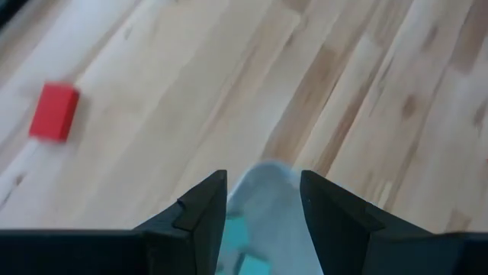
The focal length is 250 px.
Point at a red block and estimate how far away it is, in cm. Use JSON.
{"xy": [59, 95], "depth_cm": 26.1}
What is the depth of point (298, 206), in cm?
30.1
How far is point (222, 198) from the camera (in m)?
0.086
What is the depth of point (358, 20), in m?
0.356
